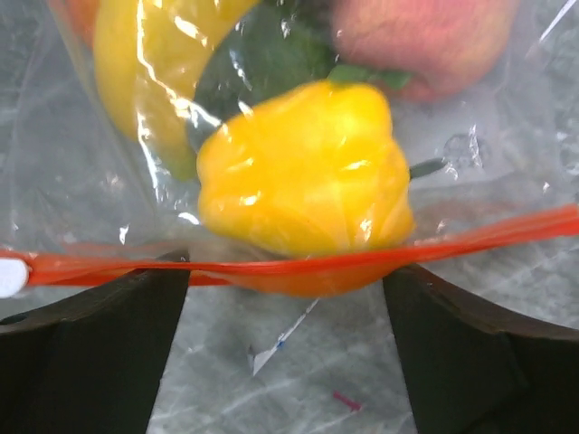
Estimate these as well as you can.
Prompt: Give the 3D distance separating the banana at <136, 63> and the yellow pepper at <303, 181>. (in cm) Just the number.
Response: 7.5

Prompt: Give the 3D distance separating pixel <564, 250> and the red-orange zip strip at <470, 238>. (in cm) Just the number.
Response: 5.3

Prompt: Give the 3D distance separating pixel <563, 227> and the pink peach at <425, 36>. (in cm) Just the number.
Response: 12.7

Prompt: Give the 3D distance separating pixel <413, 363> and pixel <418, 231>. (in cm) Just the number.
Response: 9.1

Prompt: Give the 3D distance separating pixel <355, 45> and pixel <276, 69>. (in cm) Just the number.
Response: 3.2

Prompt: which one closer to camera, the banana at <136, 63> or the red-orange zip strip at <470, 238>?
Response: banana

